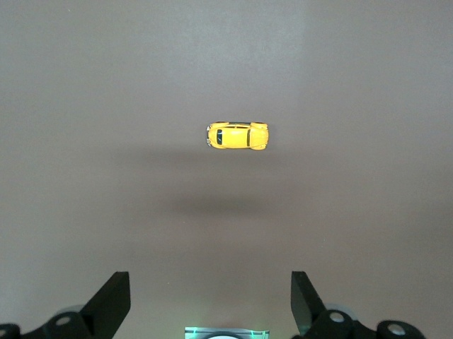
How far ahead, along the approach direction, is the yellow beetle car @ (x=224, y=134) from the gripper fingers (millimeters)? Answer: 313 mm
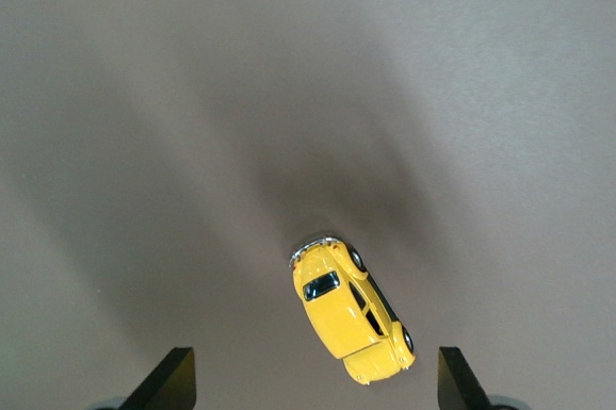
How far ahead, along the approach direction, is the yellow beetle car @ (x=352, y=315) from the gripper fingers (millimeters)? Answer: 92 mm
